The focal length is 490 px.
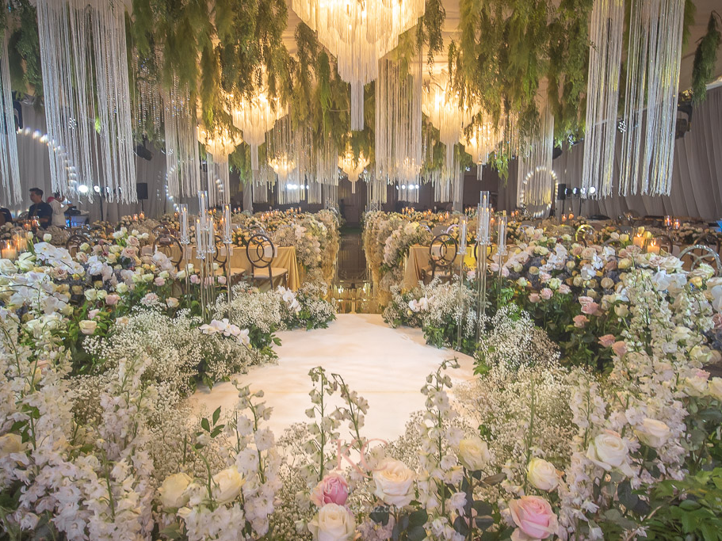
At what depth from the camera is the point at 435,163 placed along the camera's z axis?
344 inches

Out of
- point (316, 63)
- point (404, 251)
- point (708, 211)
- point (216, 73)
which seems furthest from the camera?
point (708, 211)

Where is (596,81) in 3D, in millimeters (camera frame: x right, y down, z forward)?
(1271, -1024, 2668)

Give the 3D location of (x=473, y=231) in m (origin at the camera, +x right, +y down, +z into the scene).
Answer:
(1.52, -0.53, 6.68)

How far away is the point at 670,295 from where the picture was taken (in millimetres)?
2072

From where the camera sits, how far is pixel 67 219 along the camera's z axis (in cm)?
985

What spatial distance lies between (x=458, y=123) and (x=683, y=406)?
4.69 metres

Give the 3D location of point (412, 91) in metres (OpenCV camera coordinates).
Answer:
(0.51, -1.77, 4.85)

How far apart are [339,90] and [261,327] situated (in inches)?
144

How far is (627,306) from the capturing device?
7.14 feet

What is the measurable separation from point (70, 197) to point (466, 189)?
60.4 feet

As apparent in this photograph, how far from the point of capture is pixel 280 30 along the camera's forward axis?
418 centimetres

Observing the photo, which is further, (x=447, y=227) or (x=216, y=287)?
(x=447, y=227)

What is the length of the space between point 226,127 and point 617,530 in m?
5.36

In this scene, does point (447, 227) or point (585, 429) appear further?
point (447, 227)

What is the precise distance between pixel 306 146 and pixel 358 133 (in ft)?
2.67

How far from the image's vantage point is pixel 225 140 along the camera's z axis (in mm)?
5624

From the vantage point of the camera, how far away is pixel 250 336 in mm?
2996

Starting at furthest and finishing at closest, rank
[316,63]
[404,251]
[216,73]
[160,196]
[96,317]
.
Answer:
1. [160,196]
2. [404,251]
3. [316,63]
4. [216,73]
5. [96,317]

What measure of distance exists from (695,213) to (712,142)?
169 centimetres

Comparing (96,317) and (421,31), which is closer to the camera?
(96,317)

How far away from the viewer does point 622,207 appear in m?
14.3

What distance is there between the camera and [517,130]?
4.73 metres
